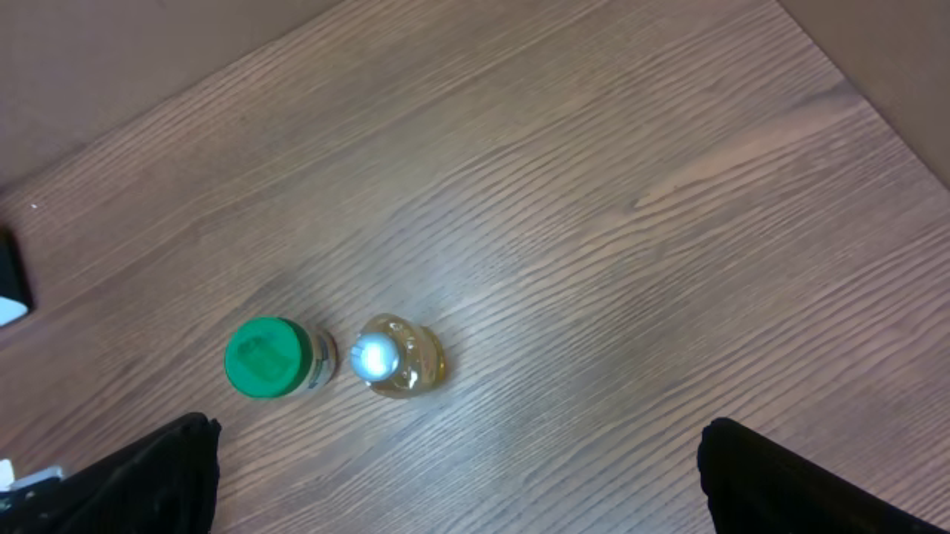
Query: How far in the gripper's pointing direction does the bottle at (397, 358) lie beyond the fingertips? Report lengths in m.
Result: roughly 0.232 meters
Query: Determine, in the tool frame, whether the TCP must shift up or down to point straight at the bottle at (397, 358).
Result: down
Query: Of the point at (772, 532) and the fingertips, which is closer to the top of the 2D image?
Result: the fingertips
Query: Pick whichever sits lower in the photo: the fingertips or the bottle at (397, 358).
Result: the fingertips
